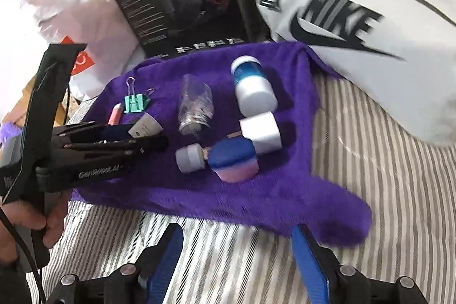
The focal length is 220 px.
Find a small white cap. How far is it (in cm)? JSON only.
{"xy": [189, 157], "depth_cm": 18.1}
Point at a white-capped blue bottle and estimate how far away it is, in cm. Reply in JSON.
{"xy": [253, 89], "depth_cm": 18.4}
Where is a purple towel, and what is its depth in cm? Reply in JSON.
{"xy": [284, 197], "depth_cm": 12.6}
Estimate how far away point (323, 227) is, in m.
0.13
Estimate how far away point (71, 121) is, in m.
0.39
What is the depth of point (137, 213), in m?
0.20
